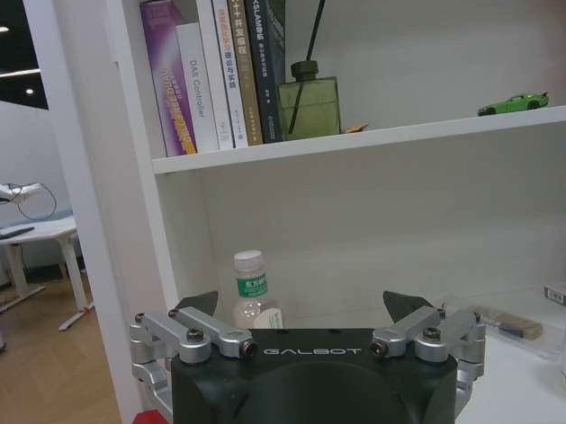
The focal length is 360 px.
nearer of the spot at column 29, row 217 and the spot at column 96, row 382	the spot at column 96, row 382
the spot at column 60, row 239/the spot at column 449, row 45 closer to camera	the spot at column 449, row 45
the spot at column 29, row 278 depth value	3.8 m
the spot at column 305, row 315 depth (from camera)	0.7 m
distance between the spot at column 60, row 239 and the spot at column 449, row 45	2.9 m
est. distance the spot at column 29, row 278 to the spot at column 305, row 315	4.2 m
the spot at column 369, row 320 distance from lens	0.7 m
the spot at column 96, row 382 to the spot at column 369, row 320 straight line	1.8 m
